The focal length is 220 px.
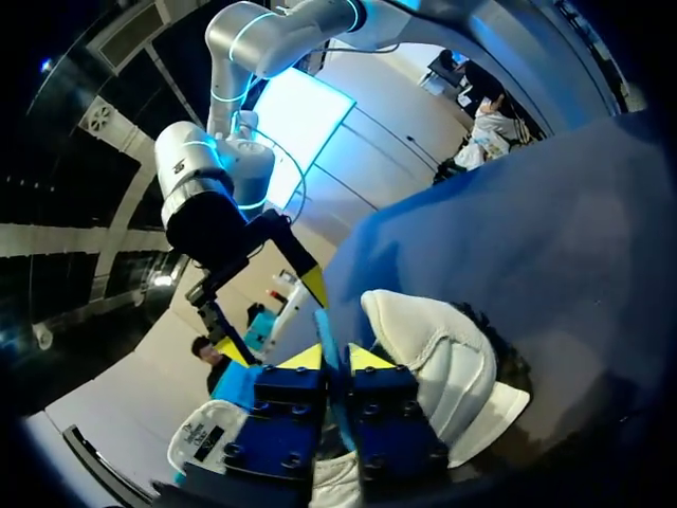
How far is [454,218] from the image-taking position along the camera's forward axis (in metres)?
0.305

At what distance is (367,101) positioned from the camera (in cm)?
199.4

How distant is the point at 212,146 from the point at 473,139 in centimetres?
223.4

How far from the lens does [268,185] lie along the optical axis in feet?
1.235

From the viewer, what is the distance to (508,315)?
0.141 m

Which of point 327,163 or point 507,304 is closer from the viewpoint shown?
point 507,304

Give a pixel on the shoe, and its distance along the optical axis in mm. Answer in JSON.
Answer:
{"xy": [450, 355], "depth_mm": 87}

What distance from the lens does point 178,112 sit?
2.388m

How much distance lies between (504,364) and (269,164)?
409 mm

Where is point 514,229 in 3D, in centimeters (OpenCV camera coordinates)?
(18.8, -3.2, 18.0)

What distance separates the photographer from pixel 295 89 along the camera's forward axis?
1.228 metres

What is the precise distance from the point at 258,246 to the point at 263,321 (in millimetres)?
1665

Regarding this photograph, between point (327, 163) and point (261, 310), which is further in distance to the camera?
point (327, 163)

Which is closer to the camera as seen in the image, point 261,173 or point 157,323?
point 261,173

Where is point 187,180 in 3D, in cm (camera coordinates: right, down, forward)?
(-17.4, -9.2, 20.7)

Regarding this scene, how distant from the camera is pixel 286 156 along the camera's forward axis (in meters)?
1.546

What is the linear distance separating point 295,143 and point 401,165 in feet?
3.927

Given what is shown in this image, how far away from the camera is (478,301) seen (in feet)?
0.596
